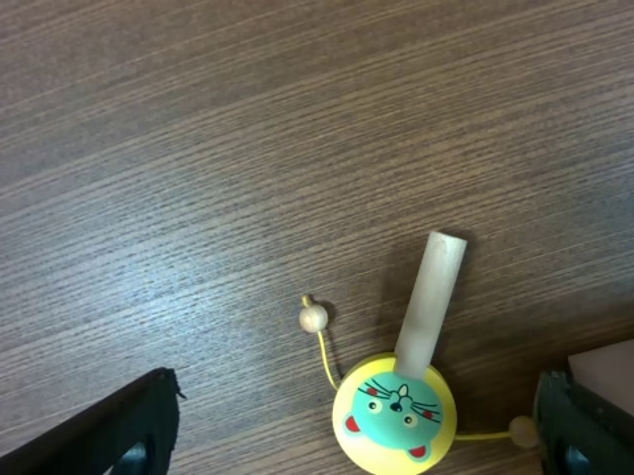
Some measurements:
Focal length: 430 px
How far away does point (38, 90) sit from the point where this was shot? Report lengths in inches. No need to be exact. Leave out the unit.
9
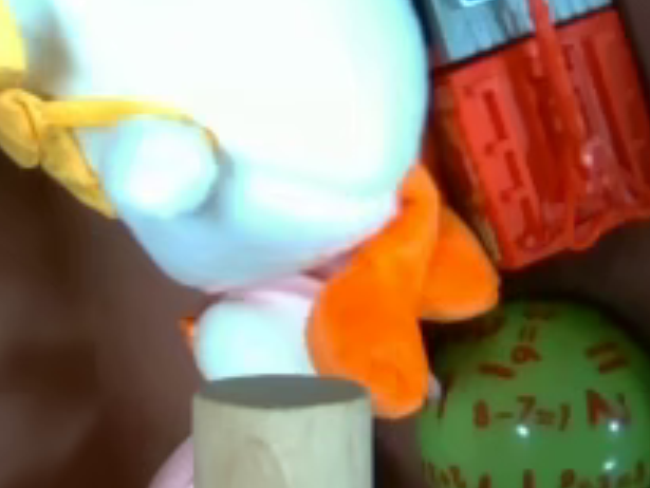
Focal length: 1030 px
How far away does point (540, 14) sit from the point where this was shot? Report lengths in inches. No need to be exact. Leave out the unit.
9
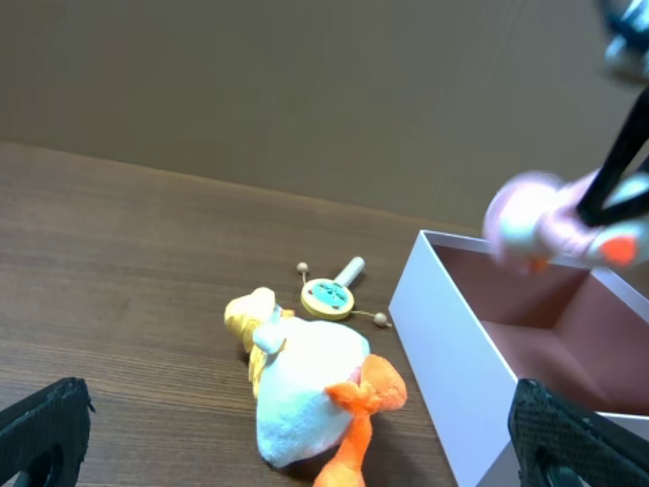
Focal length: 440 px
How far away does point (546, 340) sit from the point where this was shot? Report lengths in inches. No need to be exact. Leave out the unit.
18
